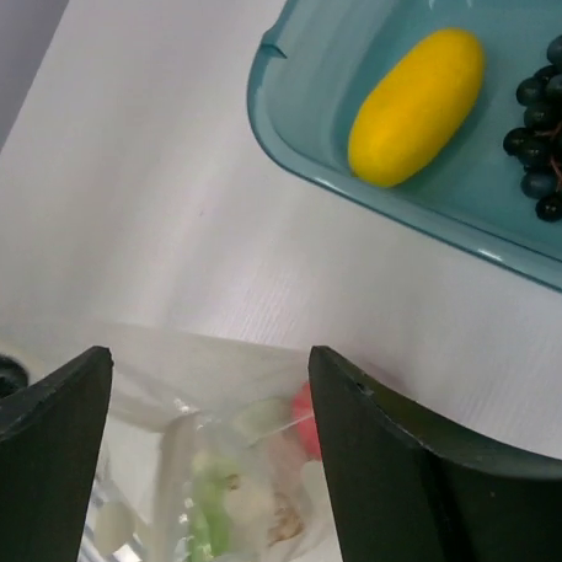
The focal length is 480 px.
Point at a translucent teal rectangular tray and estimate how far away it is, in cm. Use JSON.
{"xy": [335, 42], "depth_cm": 36.9}
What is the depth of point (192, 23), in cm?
49.7
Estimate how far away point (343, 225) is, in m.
0.379
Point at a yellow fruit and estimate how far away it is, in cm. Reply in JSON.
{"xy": [413, 112], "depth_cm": 30.6}
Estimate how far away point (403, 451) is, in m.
0.077
